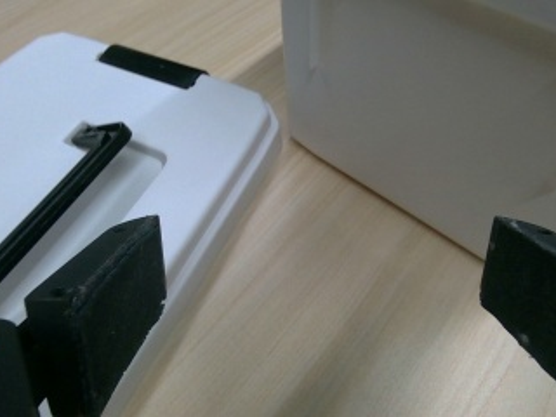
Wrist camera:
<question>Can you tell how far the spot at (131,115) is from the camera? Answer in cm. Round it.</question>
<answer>approximately 21 cm</answer>
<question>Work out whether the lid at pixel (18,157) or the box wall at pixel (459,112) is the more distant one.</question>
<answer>the lid</answer>
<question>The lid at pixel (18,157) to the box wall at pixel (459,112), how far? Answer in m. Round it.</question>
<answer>approximately 0.21 m</answer>
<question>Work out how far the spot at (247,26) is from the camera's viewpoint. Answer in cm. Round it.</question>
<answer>approximately 30 cm</answer>
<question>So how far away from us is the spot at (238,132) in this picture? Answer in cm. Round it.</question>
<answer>approximately 20 cm</answer>
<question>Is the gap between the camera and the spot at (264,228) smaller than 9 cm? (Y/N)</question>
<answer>N</answer>
